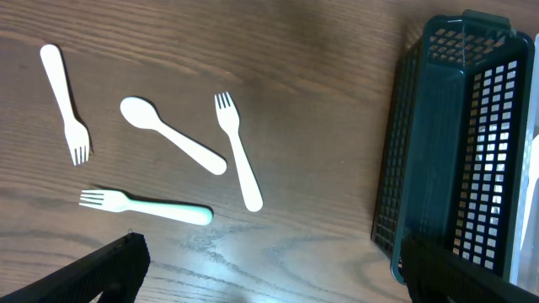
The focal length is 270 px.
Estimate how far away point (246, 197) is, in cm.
35.6
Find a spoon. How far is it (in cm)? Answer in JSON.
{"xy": [139, 113], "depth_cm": 35.2}
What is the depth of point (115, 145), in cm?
34.9
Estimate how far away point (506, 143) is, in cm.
31.3
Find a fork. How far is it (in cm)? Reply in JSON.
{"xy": [77, 137], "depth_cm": 34.5}
